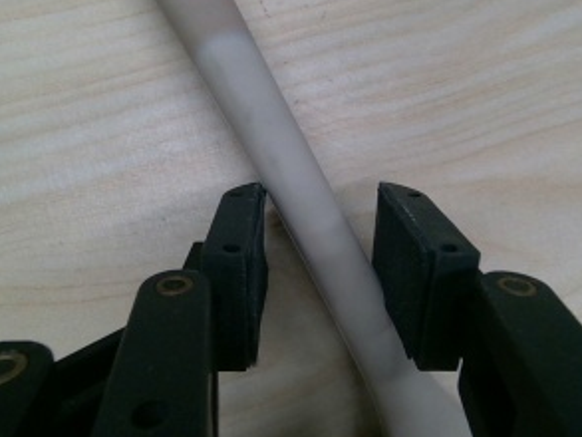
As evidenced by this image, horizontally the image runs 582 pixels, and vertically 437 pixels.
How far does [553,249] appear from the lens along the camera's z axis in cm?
11.0

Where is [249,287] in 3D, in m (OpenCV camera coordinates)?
(-0.007, 0.012, 0.075)

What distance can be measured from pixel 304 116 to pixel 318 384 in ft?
0.228

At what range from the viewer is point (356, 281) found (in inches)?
3.56

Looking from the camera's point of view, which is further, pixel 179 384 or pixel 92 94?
pixel 92 94

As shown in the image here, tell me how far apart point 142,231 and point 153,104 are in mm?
35

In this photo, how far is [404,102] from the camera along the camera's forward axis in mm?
117

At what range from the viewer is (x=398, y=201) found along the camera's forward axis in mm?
88

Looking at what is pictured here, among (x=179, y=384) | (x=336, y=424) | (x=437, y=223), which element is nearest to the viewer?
(x=179, y=384)

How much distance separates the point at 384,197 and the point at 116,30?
0.090 m

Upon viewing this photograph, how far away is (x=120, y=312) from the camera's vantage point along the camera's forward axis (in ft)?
0.358

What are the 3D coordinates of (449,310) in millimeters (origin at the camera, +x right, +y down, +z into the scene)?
(28, 16, 75)

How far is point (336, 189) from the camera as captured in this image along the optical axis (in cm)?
11.3

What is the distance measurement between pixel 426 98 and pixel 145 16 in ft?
0.268

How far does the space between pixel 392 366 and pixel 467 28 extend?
0.309 feet

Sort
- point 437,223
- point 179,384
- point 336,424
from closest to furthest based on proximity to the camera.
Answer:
point 179,384
point 437,223
point 336,424

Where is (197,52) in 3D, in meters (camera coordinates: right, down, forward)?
(-0.021, -0.038, 0.098)

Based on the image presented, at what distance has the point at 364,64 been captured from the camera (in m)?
0.119

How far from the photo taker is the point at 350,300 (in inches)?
3.54

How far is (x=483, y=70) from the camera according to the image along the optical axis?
0.118 meters

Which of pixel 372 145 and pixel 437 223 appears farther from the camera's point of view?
pixel 372 145
